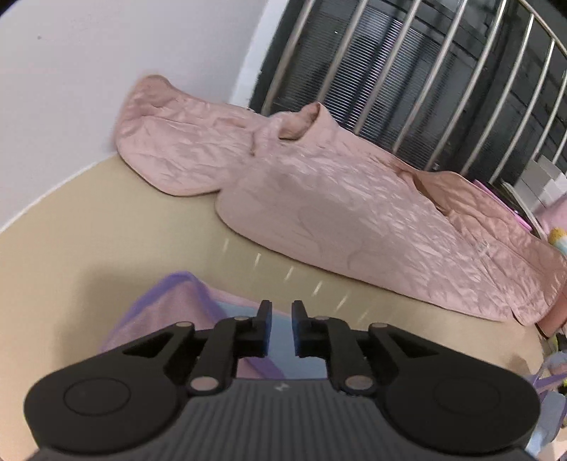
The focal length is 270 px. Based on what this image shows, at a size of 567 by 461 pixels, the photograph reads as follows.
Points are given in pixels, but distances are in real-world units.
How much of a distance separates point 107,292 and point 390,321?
248 millimetres

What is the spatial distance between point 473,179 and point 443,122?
0.761 feet

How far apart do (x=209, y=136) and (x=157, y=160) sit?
14.4cm

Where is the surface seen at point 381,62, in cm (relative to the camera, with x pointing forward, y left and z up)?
(59.9, -28.4, 51.6)

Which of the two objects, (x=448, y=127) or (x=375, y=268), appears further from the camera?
(x=448, y=127)

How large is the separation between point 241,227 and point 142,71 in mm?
273

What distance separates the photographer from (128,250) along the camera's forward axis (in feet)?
0.643

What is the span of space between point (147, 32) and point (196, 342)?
0.376m

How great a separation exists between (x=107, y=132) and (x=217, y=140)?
0.617 ft

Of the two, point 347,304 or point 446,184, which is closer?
point 347,304

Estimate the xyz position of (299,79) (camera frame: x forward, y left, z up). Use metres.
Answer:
(0.679, -0.049, 0.477)

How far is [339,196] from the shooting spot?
408 mm

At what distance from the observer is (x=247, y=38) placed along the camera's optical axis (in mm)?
596

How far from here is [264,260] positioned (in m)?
0.246

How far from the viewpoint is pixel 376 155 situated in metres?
0.693

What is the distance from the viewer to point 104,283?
0.163 m

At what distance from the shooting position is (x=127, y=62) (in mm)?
235

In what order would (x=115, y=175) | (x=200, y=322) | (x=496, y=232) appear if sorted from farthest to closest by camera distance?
(x=496, y=232), (x=115, y=175), (x=200, y=322)

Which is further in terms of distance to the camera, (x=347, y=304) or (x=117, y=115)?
(x=117, y=115)

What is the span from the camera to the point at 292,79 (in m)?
0.684

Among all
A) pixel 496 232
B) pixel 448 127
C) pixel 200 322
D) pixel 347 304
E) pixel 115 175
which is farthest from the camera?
pixel 448 127

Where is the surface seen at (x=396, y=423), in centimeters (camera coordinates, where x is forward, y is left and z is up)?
(4.4, -2.5, -3.9)

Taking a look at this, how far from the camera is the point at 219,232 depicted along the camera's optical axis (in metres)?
0.255
